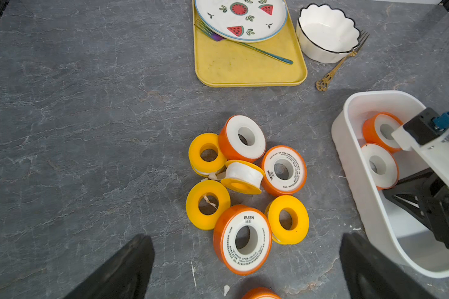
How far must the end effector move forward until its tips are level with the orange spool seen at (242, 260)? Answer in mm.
The orange spool seen at (242, 260) is 89 mm ahead.
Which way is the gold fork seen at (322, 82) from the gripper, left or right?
Should be right.
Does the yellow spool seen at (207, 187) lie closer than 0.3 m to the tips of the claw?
yes
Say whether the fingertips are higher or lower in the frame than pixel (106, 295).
In the frame, the fingertips appear higher than pixel (106, 295).
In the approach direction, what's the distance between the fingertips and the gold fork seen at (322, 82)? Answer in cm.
It's 35.3 cm.
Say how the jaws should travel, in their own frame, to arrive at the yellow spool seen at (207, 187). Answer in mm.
The TCP reaches the yellow spool seen at (207, 187) after a tool-frame translation of 52 mm to the left, 111 mm down and 153 mm forward.
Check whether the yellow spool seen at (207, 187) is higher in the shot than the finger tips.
Yes.
